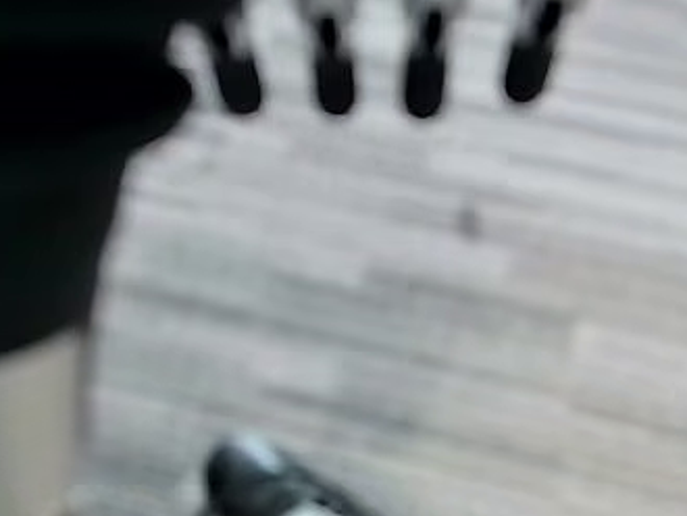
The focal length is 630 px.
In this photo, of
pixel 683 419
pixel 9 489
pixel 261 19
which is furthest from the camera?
pixel 261 19

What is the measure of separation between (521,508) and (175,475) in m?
0.26

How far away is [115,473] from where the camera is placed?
51.0 cm

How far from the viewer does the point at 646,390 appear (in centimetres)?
49.1

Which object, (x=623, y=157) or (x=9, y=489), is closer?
(x=9, y=489)

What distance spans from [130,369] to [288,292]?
0.451 feet

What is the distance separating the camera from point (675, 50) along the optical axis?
0.61 meters

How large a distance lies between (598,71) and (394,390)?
14.70 inches

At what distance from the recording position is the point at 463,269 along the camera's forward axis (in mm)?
542

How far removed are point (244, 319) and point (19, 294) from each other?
493 millimetres

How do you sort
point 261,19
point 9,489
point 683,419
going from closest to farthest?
point 9,489 → point 683,419 → point 261,19

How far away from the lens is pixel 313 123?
605 mm

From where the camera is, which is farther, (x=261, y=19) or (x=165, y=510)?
(x=261, y=19)

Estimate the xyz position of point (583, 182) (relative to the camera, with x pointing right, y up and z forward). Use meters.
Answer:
(0.221, 0.070, 0.563)

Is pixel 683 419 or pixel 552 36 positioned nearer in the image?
pixel 552 36

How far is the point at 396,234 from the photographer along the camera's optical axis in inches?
21.99

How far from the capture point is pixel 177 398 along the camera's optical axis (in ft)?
1.72

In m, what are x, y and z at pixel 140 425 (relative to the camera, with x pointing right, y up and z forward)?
(-0.154, -0.127, 0.520)

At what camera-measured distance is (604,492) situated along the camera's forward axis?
0.47 m

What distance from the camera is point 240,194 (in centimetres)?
58.6

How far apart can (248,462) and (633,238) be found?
368 millimetres

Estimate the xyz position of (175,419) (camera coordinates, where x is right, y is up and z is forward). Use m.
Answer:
(-0.128, -0.123, 0.520)

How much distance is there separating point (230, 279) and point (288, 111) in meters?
0.18
